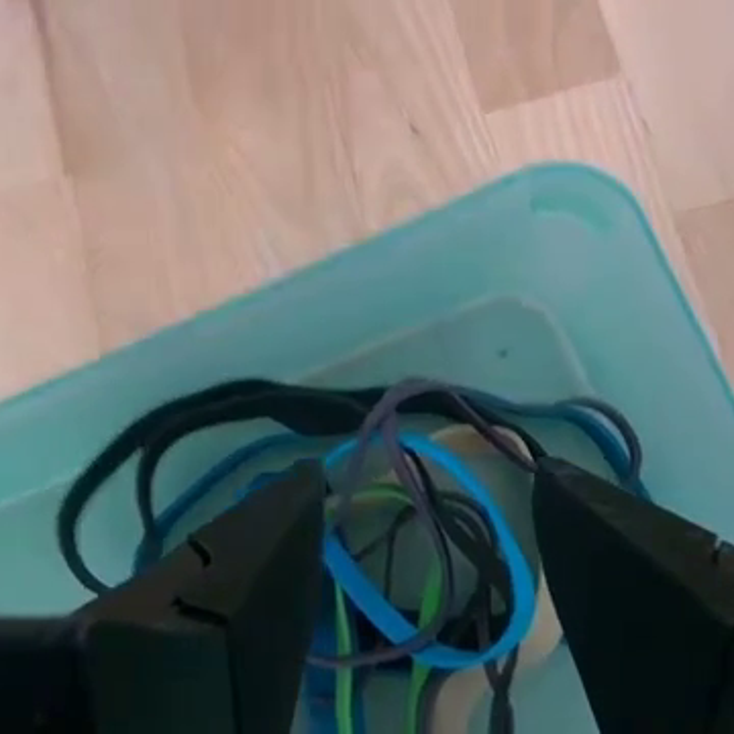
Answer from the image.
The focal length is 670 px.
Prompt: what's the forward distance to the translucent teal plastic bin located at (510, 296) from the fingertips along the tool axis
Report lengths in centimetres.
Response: 10.7

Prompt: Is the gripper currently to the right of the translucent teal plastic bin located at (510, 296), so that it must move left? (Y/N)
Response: N

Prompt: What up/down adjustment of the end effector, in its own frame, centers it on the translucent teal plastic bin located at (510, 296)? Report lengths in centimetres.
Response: 0.5 up

